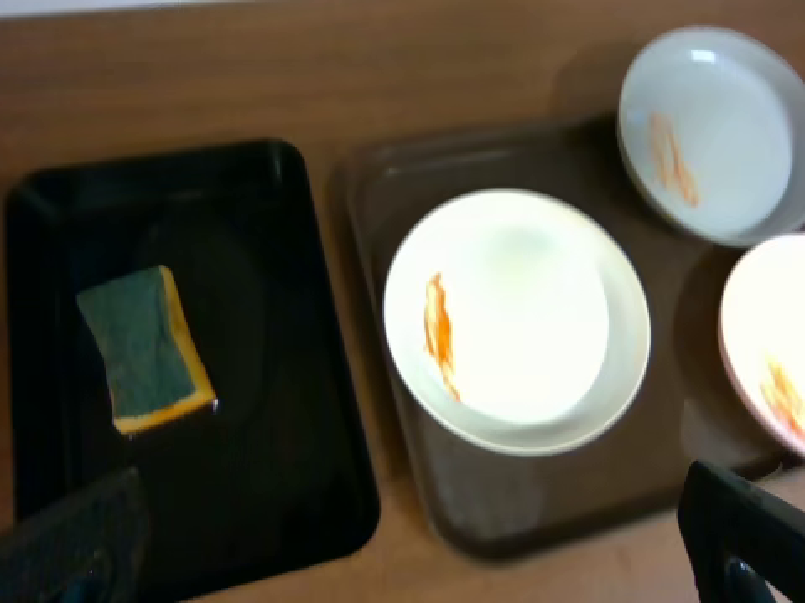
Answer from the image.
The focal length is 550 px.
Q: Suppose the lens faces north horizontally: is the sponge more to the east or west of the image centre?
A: west
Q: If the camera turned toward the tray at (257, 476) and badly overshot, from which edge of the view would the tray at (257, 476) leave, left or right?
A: right
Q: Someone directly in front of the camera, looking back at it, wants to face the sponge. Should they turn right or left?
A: right
